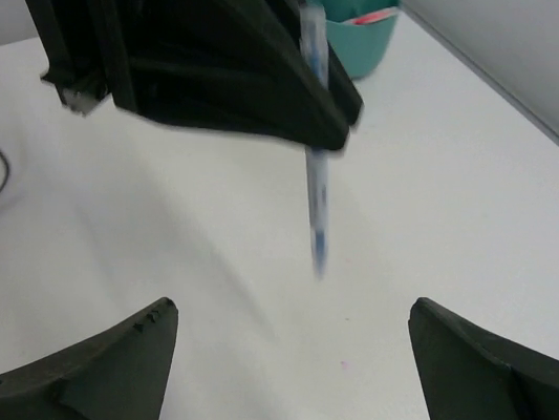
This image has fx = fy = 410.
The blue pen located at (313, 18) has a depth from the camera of fourteen centimetres.
